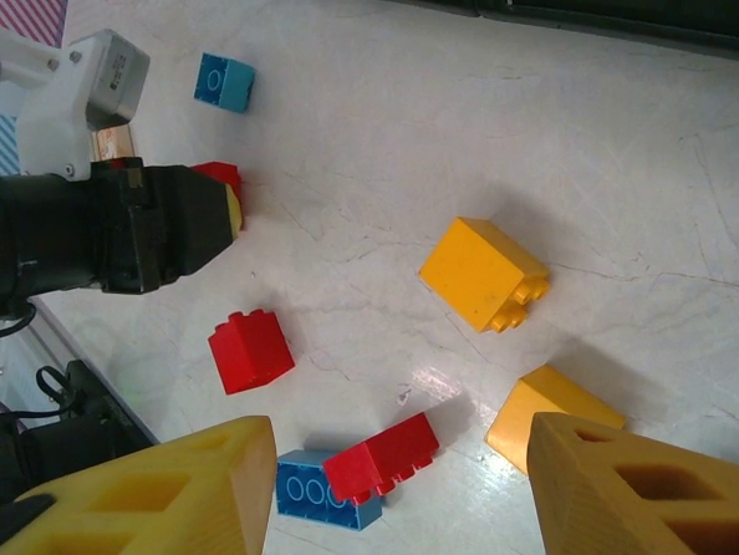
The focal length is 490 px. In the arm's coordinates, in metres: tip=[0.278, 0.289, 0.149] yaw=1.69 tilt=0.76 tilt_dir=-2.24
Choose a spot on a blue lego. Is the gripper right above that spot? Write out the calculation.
Blue lego: at (305, 492)
Where the gripper would land: (580, 353)
Offset right in the picture ≈ -0.146 m
Offset up in the picture ≈ -0.085 m
Picture right, in the arm's axes = (cos(yaw), sin(yaw)) = (cos(1.69), sin(1.69)) = (-0.119, 0.993)
Picture up, in the arm's axes = (-sin(yaw), cos(yaw)) = (-0.993, -0.119)
Move = offset right × picture right + offset up × picture up = -0.146 × (-0.119, 0.993) + (-0.085) × (-0.993, -0.119) = (0.102, -0.135) m
Goal = tip + move = (0.278, 0.289) + (0.102, -0.135) = (0.380, 0.154) m
Distance to move = √(0.102² + (-0.135)²) = 0.169 m
Lined up (within 0.02 m)? 0.169 ≥ 0.02, so no
